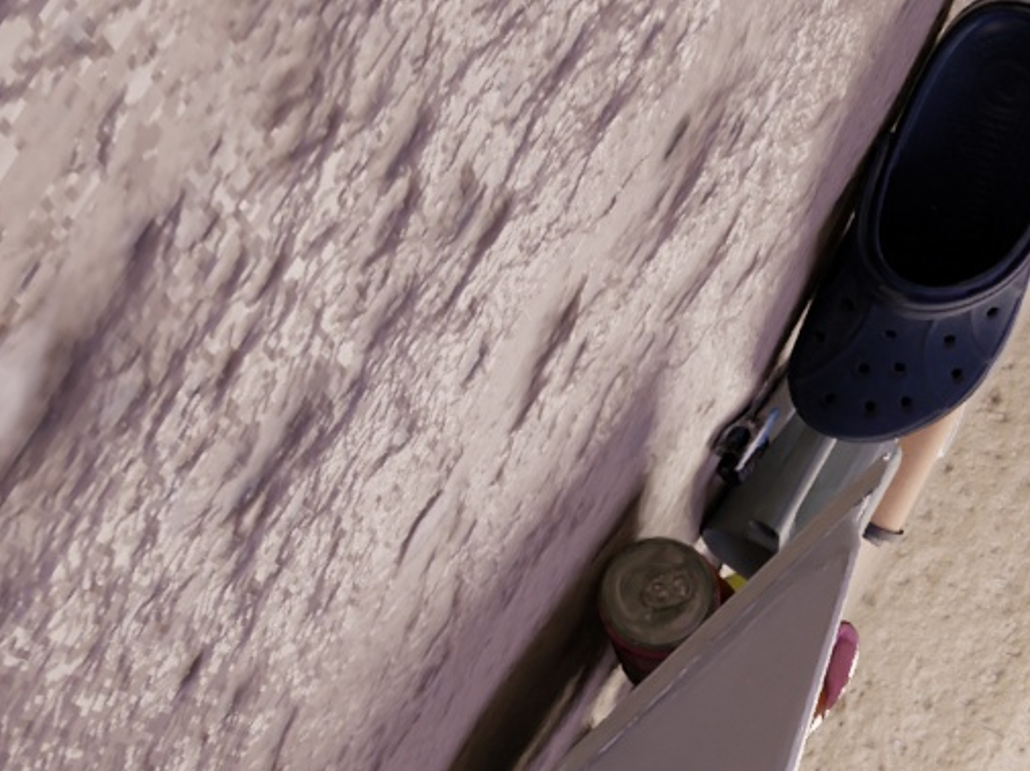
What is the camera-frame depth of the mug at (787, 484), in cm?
108.4
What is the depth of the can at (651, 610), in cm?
93.6
